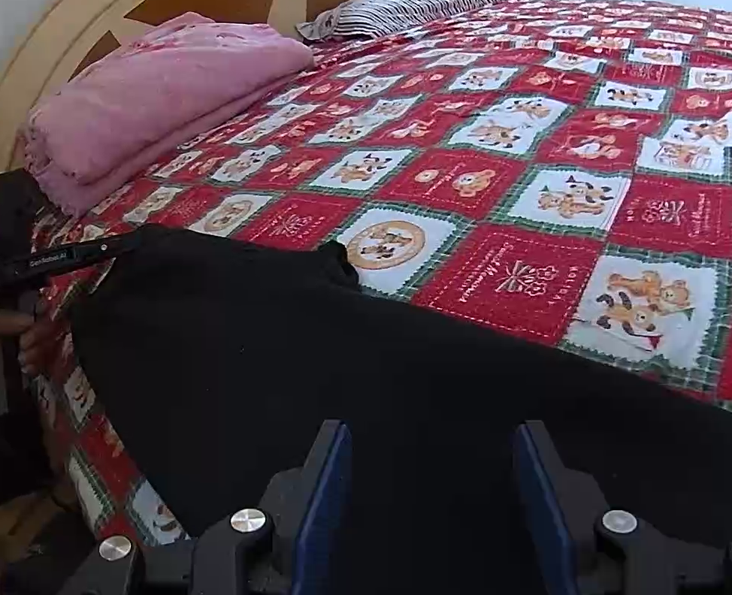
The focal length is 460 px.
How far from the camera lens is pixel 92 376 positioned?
296 millimetres

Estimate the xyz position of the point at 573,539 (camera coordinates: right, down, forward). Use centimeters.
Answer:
(3.5, 4.3, 6.7)

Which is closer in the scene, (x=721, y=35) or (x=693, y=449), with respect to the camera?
(x=693, y=449)

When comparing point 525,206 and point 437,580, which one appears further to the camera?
point 525,206

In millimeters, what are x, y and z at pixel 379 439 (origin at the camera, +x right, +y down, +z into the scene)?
(5, 59, 187)

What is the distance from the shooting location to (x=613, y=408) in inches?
6.12

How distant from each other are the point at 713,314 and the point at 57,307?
0.631 m

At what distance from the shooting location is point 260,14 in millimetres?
1178

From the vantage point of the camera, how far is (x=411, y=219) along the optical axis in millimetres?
320

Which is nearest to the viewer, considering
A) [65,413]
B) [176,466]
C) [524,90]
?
[176,466]

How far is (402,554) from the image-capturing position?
15.0 cm

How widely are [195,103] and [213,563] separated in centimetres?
82.4

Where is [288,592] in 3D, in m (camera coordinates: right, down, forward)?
(-0.014, 0.047, 0.063)

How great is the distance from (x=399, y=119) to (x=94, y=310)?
376mm

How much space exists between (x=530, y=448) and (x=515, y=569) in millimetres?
66

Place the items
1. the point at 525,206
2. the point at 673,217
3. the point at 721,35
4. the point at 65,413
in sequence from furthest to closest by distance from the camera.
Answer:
the point at 721,35
the point at 65,413
the point at 525,206
the point at 673,217

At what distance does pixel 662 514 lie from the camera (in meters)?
0.120

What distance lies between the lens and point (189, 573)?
0.064 metres

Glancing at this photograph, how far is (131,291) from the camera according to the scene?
357mm

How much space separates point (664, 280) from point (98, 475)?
14.78 inches

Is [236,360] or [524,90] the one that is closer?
[236,360]

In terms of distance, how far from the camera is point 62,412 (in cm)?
34.1

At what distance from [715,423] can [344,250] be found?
0.223 meters
